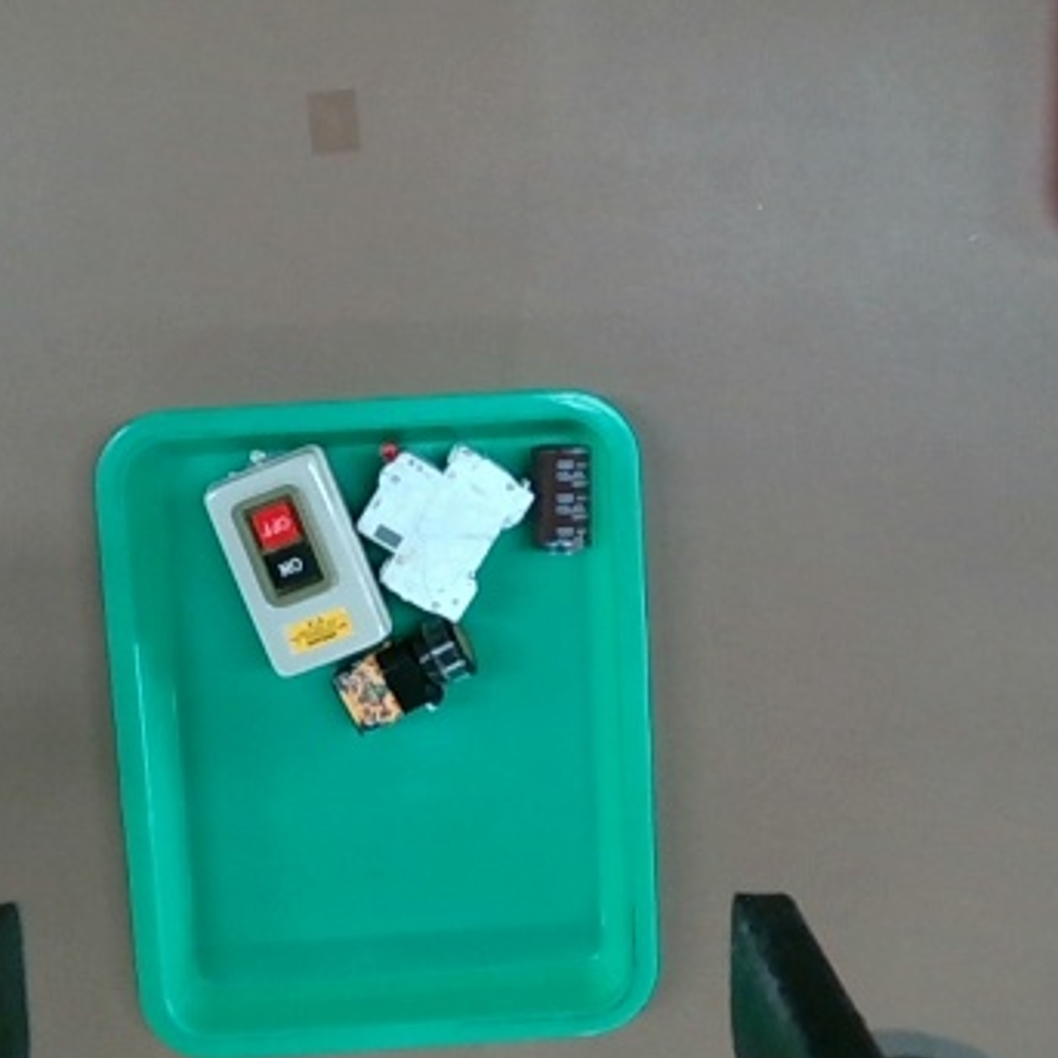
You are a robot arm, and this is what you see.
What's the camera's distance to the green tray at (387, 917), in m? 0.629 meters
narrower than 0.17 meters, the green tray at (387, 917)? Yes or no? No
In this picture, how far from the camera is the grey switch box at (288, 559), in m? 0.557 meters
